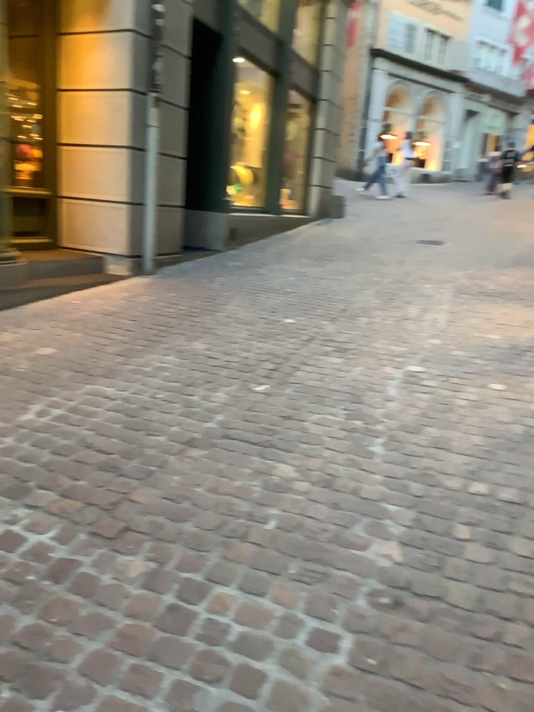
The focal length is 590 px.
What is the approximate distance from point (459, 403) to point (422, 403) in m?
0.19

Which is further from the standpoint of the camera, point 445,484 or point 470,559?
point 445,484

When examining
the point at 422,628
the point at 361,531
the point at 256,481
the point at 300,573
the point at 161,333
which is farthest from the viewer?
the point at 161,333

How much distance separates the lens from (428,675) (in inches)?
55.6

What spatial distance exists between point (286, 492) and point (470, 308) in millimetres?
3263

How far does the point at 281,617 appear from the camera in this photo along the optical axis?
5.14ft

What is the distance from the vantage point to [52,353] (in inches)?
135

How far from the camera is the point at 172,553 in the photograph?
1.80 m

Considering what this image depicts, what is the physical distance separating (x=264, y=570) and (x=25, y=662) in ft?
2.20

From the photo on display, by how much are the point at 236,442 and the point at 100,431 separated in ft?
1.95

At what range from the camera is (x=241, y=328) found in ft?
13.4

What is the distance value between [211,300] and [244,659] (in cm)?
352

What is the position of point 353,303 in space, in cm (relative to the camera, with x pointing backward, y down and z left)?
(-488, -38, -73)

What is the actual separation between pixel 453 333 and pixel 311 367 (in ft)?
4.33

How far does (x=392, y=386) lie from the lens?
3191 millimetres

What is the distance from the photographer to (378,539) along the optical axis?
1.90m

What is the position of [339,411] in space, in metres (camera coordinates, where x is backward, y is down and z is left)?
(-2.86, 0.31, -0.36)

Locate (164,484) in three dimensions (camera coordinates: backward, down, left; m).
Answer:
(-2.17, 0.50, 0.38)

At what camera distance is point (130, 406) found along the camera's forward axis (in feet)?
9.18

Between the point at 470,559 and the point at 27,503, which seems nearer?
the point at 470,559

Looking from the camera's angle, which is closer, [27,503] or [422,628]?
[422,628]

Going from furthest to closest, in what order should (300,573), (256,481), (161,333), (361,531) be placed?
(161,333)
(256,481)
(361,531)
(300,573)

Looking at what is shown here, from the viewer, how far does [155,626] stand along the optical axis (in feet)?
4.99
